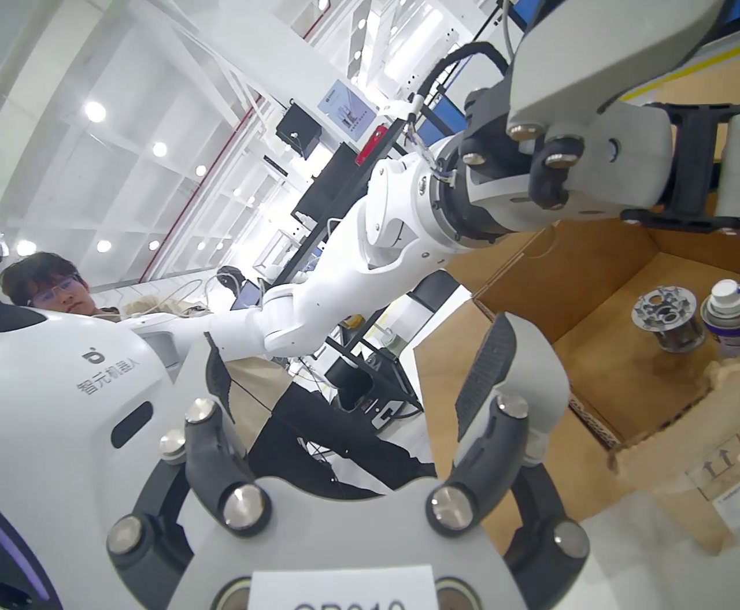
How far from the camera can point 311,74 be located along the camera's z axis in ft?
11.219

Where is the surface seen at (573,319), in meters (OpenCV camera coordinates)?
(0.316, 0.011, 0.400)

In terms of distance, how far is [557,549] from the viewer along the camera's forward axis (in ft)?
0.205

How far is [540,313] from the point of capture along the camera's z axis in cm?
39.9

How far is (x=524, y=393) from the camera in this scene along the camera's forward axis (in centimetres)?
7.9

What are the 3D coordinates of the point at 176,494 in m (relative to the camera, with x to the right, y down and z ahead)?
(-0.050, 0.050, 0.077)

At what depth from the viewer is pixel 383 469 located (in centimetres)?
113.5

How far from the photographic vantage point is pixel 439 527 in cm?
5.8

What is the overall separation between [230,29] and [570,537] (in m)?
5.233

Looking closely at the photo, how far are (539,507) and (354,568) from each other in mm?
52

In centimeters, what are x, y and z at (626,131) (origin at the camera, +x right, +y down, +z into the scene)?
(11.0, -7.5, 10.2)

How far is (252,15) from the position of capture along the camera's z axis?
3240 millimetres

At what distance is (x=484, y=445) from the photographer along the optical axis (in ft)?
0.232

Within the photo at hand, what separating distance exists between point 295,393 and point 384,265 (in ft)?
2.763

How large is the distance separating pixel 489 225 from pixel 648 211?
7.8 centimetres

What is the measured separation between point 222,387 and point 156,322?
0.478 metres

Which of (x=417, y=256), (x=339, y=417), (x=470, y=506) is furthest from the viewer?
(x=339, y=417)

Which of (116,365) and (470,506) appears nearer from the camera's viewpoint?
(470,506)

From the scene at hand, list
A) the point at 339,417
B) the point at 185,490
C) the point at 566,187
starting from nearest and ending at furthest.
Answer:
the point at 185,490
the point at 566,187
the point at 339,417

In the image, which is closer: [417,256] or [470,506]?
[470,506]

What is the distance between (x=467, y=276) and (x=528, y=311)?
10.1 centimetres

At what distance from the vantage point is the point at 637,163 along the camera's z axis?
104mm

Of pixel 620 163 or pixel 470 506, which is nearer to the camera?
pixel 470 506
